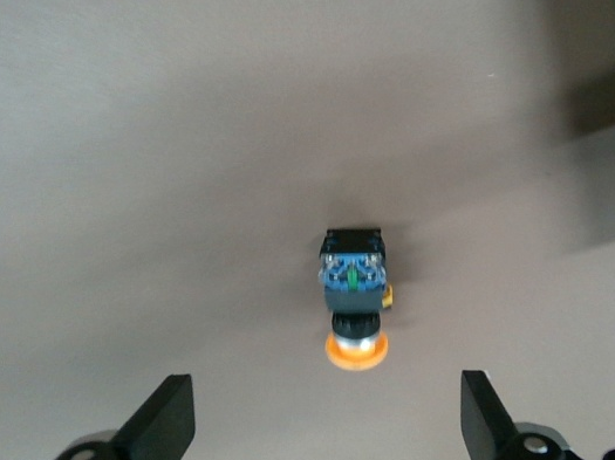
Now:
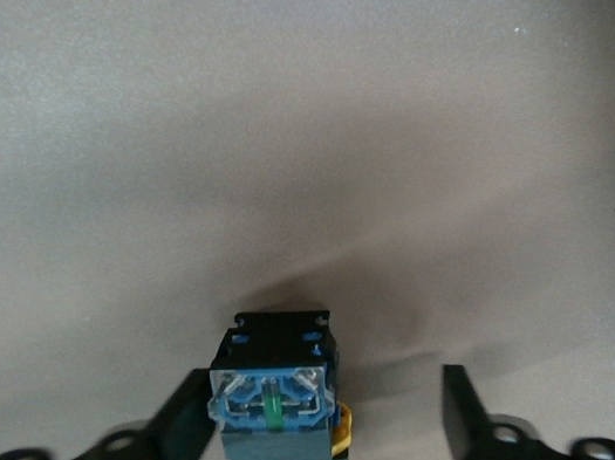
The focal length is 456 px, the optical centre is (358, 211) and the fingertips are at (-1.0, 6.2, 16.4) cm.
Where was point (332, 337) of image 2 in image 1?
[382, 243]
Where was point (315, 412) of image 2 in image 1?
[375, 281]
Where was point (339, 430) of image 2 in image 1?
[385, 294]
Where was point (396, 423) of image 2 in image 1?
[416, 298]
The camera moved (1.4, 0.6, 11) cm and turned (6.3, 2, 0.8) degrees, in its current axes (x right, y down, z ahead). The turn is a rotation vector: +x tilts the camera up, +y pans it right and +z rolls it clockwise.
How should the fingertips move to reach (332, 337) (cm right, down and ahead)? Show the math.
Match in image 1: (382, 243)
Lens distortion: small
With the camera's turn undone = (382, 243) rotated by (-6.3, -2, -0.8) degrees = (367, 294)
Shift in y = 294 − 337 = -43 px
Pixels from centre = 294 − 211 = 83 px
Depth = (focal length × move down − pixels from centre × move ahead) ÷ shift = (456 × 0.6 − 83 × 11) ÷ (-43) = (273.6 − 913) ÷ (-43) = -639.4 ÷ (-43) = 14.9 cm
Right of the camera = (x − centre x) × depth ÷ focal length = (332 − 358) × 14.9 ÷ 456 = -0.8 cm
Down from the camera = (y − centre y) × depth ÷ focal length = (337 − 211) × 14.9 ÷ 456 = 4.1 cm
From the fingertips = (right, down, depth) − fingertips = (-0.8, 4.1, 14.9) − (-1.0, 6.2, 16.4) = (0.2, -2.1, -1.5) cm
Would the fingertips close on that exact spot? no
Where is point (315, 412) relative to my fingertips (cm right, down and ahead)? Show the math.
Match in image 1: (375, 281)
Lens distortion: small
With the camera's turn undone = (375, 281) rotated by (-6.3, -2, -0.8) degrees = (361, 333)
Shift in y = 333 − 412 = -79 px
Pixels from centre = 333 − 211 = 122 px
Depth = (focal length × move down − pixels from centre × move ahead) ÷ shift = (456 × 0.6 − 122 × 11) ÷ (-79) = (273.6 − 1342) ÷ (-79) = -1068.4 ÷ (-79) = 13.5 cm
Right of the camera = (x − centre x) × depth ÷ focal length = (315 − 358) × 13.5 ÷ 456 = -1.3 cm
Down from the camera = (y − centre y) × depth ÷ focal length = (412 − 211) × 13.5 ÷ 456 = 6.0 cm
From the fingertips = (right, down, depth) − fingertips = (-1.3, 6.0, 13.5) − (-1.0, 6.2, 16.4) = (-0.3, -0.2, -2.9) cm
Would the fingertips close on that exact spot? maybe
